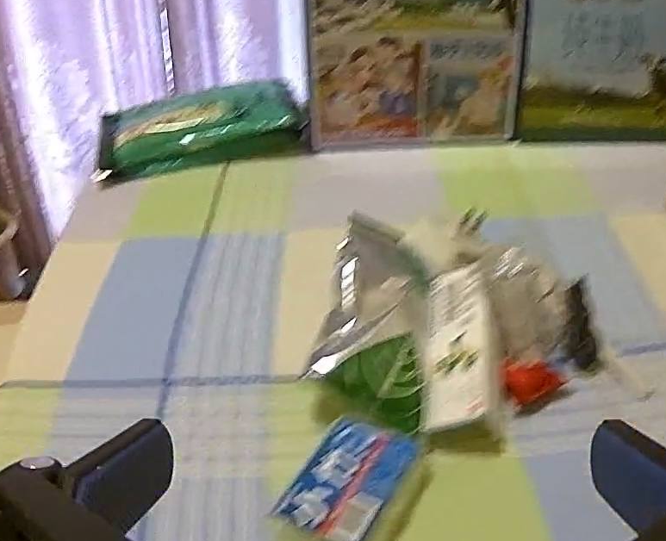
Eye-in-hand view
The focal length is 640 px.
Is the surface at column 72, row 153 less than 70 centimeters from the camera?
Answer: No.
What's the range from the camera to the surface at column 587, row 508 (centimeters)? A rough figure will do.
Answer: 32 centimeters.
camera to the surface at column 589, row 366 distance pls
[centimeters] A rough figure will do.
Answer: 41 centimeters.
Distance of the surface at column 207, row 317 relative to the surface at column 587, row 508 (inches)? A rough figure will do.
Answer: 12 inches.
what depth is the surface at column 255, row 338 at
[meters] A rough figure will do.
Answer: 0.45 meters.
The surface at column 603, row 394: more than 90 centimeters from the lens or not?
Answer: No.
